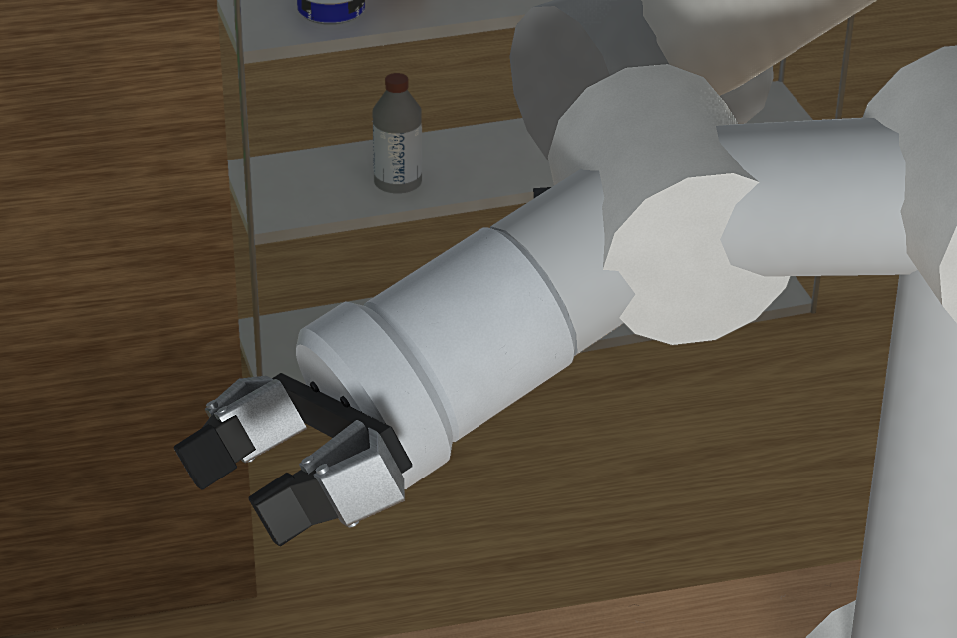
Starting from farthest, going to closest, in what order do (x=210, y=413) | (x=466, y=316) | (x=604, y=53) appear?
(x=604, y=53), (x=210, y=413), (x=466, y=316)

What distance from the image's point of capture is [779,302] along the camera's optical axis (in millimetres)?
3096

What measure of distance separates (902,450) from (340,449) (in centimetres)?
23.4

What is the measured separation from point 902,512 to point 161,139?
4.790ft

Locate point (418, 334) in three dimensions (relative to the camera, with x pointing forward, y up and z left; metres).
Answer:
(0.785, -0.006, 0.022)

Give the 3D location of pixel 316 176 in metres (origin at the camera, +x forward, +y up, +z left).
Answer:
(2.857, 0.192, 0.218)

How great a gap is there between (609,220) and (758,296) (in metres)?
0.071

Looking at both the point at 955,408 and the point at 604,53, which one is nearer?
the point at 955,408

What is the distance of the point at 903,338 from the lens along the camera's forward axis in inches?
32.02

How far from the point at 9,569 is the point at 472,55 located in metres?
1.548

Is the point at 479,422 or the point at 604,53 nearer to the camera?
the point at 479,422

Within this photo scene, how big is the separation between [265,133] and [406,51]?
0.361 metres

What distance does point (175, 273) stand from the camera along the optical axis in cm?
229.8

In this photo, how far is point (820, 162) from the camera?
2.588 ft

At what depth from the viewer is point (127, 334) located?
2329 millimetres

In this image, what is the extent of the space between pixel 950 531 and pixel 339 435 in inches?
10.19

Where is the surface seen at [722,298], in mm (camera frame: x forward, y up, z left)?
(828, 8, -95)

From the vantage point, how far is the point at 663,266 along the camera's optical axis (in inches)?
31.99

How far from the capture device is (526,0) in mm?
2703

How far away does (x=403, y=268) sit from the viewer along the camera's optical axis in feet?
10.448

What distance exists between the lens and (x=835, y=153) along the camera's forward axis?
78.8 centimetres

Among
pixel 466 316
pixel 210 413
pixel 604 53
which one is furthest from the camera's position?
pixel 604 53

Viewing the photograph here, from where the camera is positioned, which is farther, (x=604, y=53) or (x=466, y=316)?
(x=604, y=53)
